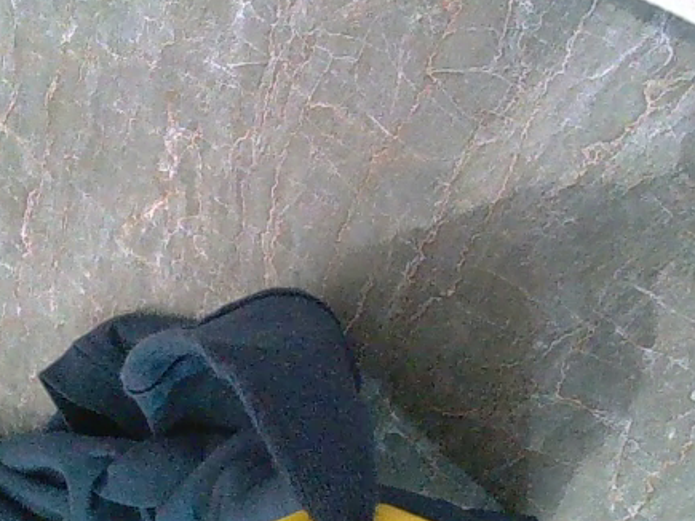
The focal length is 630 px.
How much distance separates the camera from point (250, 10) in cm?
24.3

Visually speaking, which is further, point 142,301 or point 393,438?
point 142,301

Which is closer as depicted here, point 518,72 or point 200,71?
point 518,72

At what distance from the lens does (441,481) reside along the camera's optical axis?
0.243 m

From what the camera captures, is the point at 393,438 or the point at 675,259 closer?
the point at 675,259

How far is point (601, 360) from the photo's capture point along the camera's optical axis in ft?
0.652

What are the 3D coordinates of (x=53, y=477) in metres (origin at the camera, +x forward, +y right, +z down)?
(0.327, -0.156, 0.115)

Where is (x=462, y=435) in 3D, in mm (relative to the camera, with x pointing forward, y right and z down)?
(233, 44, 67)

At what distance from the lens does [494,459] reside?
0.228 metres

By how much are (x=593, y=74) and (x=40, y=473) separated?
1.074 ft

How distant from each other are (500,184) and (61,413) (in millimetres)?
254

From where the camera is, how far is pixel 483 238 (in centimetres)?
21.2

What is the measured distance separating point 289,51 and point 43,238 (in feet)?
0.657

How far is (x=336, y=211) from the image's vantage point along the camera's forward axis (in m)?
0.242

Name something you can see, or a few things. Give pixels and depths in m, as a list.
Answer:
- navy garment [210, 448]: 0.267 m

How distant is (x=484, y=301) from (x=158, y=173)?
0.162 meters

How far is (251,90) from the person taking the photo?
0.251m

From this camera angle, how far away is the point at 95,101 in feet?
0.993
